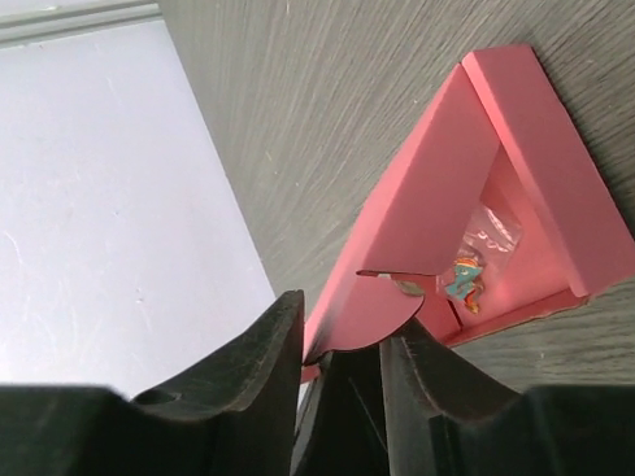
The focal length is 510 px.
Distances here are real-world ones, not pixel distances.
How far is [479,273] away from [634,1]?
0.402 ft

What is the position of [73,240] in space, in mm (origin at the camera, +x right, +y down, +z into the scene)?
(-337, 4, 722)

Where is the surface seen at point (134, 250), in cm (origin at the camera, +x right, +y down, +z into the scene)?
(-25.8, 1.9, 73.6)

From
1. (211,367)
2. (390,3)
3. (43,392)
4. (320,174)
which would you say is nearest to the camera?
(43,392)

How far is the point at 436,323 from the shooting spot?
0.809 ft

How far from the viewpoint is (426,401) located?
0.07 meters

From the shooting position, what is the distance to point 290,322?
12.0 centimetres

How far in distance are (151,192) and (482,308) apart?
0.63 metres

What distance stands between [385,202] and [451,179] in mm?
21

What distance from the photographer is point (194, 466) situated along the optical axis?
0.05 m

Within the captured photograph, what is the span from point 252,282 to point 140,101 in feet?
1.06

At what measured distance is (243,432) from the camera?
65 mm

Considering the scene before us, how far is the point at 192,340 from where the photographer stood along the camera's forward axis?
2.379 feet

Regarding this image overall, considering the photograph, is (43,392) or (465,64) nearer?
(43,392)

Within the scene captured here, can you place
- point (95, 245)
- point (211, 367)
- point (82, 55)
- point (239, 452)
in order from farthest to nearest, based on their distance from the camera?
point (82, 55) > point (95, 245) > point (211, 367) > point (239, 452)

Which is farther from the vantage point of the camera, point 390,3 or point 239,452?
point 390,3

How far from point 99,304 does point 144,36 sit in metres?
0.42

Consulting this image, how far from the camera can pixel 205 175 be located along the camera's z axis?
2.563 feet

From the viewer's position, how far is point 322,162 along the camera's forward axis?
0.37 m

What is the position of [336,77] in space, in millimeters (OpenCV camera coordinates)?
(12, -94, 300)

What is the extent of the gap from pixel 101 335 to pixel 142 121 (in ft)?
1.04

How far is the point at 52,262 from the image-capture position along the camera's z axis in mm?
710
